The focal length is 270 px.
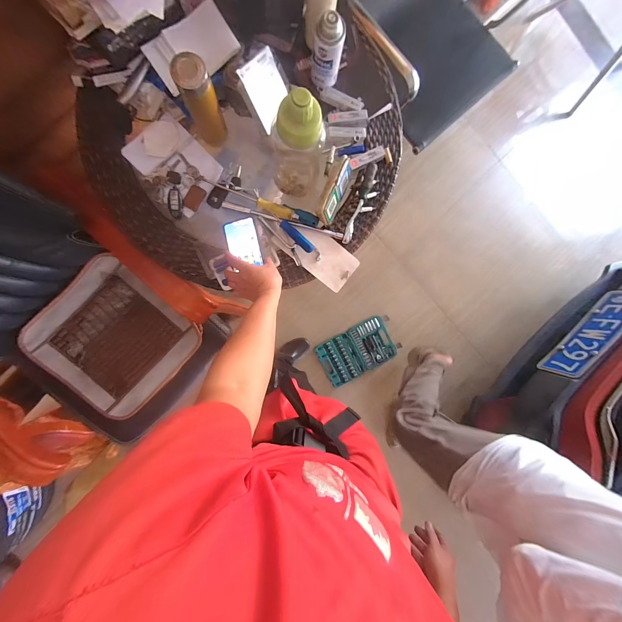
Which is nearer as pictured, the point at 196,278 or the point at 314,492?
the point at 314,492

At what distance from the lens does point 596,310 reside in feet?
3.991

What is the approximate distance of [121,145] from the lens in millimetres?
643

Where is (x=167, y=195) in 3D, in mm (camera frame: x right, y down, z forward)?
(-355, -285, 657)

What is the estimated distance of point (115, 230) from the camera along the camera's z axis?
0.675 m

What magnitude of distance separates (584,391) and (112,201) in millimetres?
1648

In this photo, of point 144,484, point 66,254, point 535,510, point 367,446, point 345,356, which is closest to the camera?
point 144,484

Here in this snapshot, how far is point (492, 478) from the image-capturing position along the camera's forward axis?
0.637m

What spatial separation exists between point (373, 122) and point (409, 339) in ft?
3.778

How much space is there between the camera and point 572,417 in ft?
3.104

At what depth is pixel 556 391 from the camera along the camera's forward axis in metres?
1.049

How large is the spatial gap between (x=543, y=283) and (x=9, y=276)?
249.3cm

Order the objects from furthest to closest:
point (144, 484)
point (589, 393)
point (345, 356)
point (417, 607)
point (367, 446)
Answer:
point (345, 356), point (589, 393), point (367, 446), point (417, 607), point (144, 484)

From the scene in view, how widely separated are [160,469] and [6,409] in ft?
4.174

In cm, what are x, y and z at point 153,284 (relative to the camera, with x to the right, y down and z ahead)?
(-43.2, -7.2, 72.9)

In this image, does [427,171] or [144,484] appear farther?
[427,171]

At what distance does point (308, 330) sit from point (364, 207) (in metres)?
0.936

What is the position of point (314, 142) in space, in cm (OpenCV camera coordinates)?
(0.5, -29.6, 46.7)

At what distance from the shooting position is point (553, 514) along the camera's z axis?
514mm

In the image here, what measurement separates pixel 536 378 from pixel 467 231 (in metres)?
0.893

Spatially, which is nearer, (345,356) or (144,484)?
(144,484)

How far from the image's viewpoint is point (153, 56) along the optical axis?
56.2 cm

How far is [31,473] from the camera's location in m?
0.764
